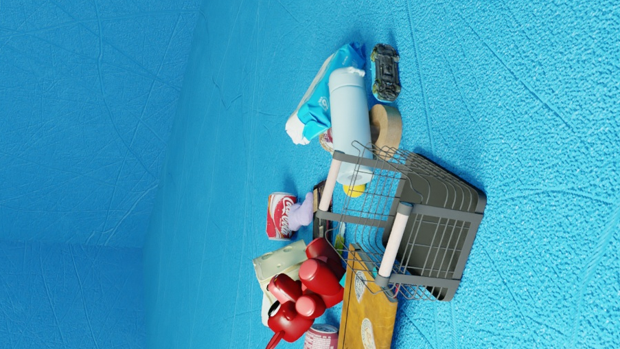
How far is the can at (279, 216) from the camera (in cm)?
142.6
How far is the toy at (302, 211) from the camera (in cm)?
135.4
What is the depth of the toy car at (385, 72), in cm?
106.3
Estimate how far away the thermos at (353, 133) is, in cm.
107.0
